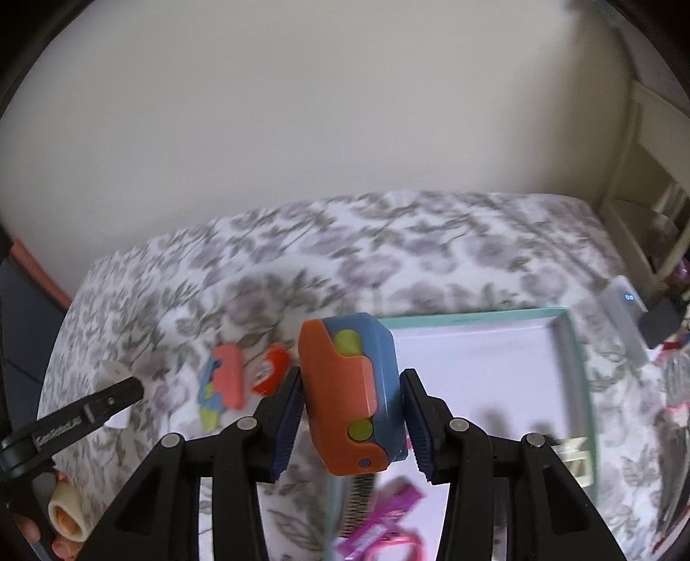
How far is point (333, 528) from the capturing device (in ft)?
0.54

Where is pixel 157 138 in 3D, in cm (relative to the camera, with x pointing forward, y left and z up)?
(31.6, 35.0, 30.0)

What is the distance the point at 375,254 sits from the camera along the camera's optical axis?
314 millimetres

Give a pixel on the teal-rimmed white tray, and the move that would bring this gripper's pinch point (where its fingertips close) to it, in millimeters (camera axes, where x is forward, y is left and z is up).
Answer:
(476, 318), offset (94, -115, 23)

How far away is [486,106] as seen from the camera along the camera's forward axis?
10.44 inches

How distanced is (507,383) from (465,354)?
51 mm

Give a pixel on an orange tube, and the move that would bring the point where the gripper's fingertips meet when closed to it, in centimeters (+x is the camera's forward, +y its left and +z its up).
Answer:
(271, 371), offset (10.8, 7.5, -2.7)

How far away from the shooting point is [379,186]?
0.39 meters

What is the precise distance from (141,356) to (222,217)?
0.967ft

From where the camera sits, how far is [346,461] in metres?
0.09

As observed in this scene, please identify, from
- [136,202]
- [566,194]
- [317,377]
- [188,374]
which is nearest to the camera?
[317,377]

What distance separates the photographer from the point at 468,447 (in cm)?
6.2

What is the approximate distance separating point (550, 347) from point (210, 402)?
0.35 metres

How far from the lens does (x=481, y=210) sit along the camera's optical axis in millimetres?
330

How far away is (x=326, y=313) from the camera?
28.2cm

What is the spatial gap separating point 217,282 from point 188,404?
0.558ft

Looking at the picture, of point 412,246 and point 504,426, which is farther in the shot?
point 412,246

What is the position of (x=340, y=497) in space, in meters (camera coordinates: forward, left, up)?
(0.171, 0.007, -0.155)

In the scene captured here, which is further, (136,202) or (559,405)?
(136,202)
